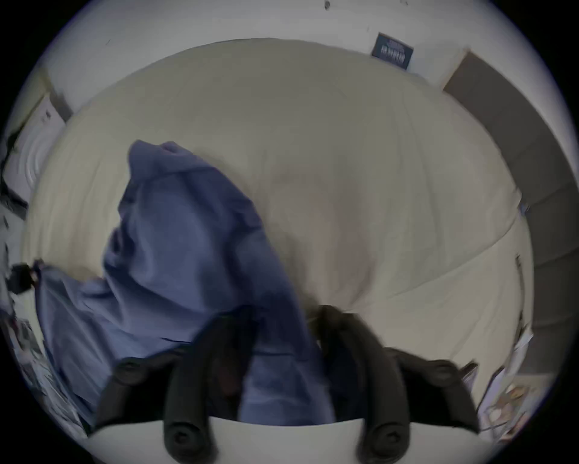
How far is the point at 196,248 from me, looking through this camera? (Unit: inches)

3.8

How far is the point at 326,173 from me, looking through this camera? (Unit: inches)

5.0

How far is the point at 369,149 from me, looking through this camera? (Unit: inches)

5.5

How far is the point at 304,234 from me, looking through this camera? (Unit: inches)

4.5

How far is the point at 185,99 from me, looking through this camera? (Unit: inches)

5.9

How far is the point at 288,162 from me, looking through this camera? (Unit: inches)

5.0

